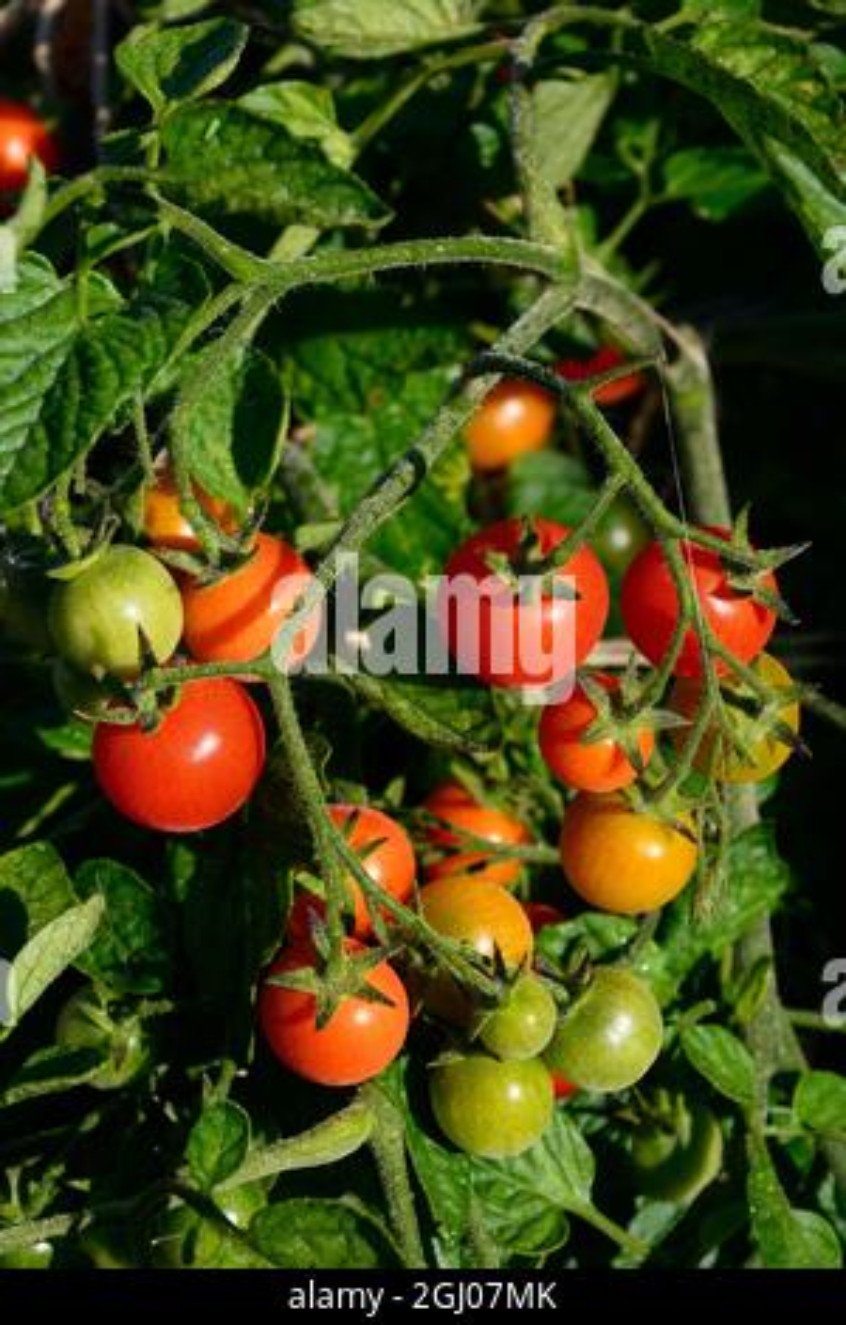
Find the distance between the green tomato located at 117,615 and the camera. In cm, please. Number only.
47.2
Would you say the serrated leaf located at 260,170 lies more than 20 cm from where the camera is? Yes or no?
Yes.
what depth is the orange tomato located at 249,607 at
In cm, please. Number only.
49.2
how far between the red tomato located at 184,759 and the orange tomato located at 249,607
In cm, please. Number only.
2.9
